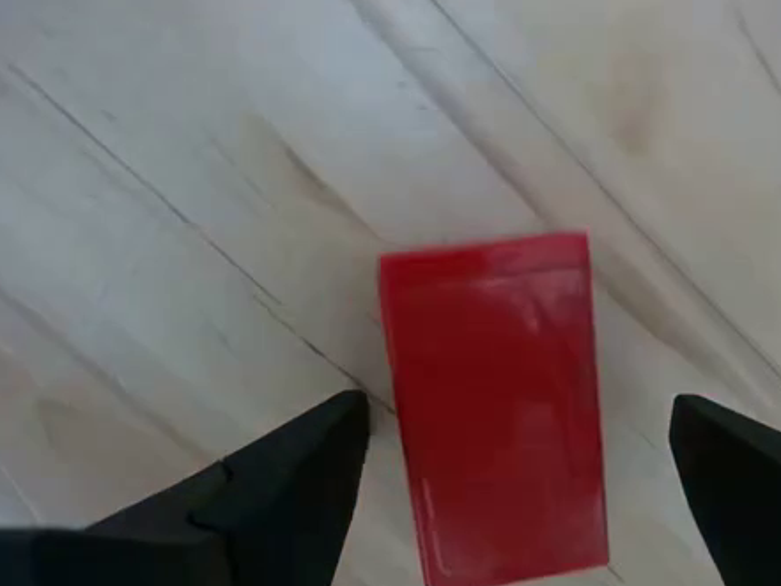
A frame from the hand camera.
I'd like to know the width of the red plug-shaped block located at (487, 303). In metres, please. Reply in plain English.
Approximately 0.036 m.
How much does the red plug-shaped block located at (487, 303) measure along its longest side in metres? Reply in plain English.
Around 0.063 m long.
